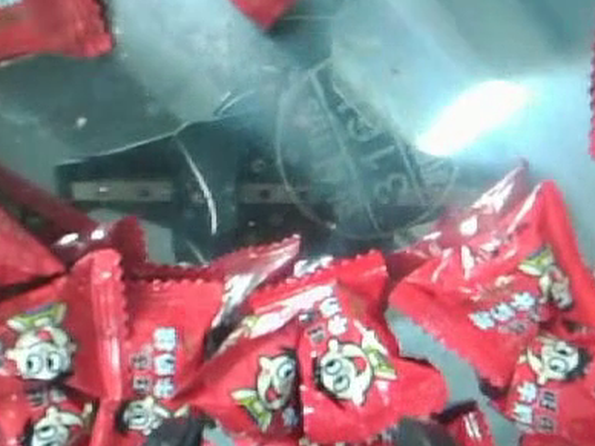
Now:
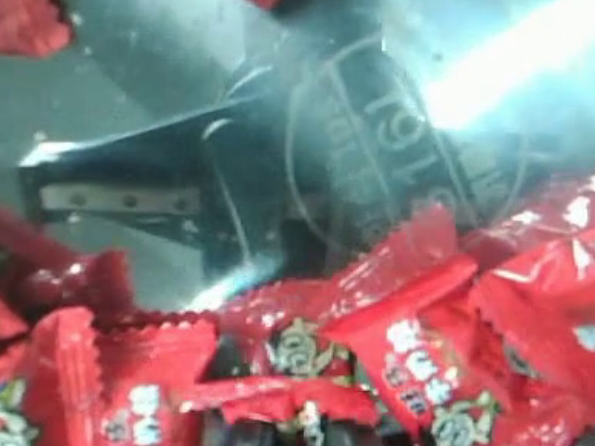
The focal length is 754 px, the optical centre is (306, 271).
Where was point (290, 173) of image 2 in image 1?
[278, 157]
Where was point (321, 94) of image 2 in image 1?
[304, 96]
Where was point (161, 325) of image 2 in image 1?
[171, 274]
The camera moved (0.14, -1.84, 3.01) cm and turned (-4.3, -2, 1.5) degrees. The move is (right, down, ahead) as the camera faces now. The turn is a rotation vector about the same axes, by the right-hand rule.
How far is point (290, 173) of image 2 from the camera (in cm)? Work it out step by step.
Match in image 1: (278, 157)
Lens distortion: small
With the camera's turn undone = (278, 157) rotated by (4.3, 2, -1.5) degrees = (300, 99)
Disparity in y = 99 − 173 = -74 px
Pixels from centre = 99 − 271 = -172 px
Depth = (focal length × move down − pixels from centre × move ahead) / disparity = (754 × (-1.84) − (-172) × 3.01) / (-74) = (-1387.36 − (-517.72)) / (-74) = -869.64 / (-74) = 11.8 cm
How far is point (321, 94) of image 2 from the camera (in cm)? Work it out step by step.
Match in image 1: (304, 96)
Lens distortion: small
With the camera's turn undone = (304, 96) rotated by (4.3, 2, -1.5) degrees = (325, 35)
Disparity in y = 35 − 94 = -59 px
Pixels from centre = 35 − 271 = -236 px
Depth = (focal length × move down − pixels from centre × move ahead) / disparity = (754 × (-1.84) − (-236) × 3.01) / (-59) = (-1387.36 − (-710.36)) / (-59) = -677 / (-59) = 11.5 cm
